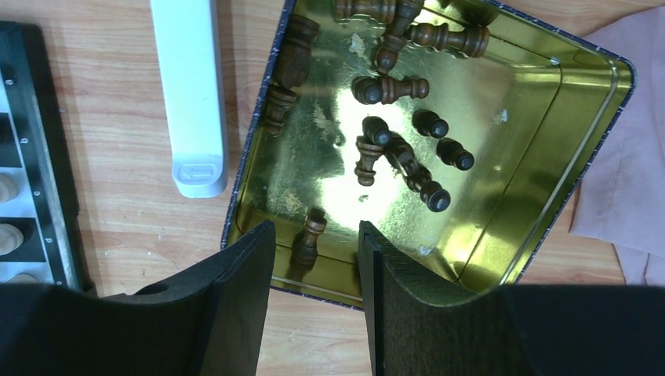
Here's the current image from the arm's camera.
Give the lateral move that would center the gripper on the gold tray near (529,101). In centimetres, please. 13.2 centimetres right.
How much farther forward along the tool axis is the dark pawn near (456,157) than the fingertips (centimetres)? 6.0 centimetres from the fingertips.
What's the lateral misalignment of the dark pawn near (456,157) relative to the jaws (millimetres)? Looks like 80 millimetres right.
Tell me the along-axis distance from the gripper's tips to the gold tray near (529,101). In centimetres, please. 9.6 centimetres ahead.
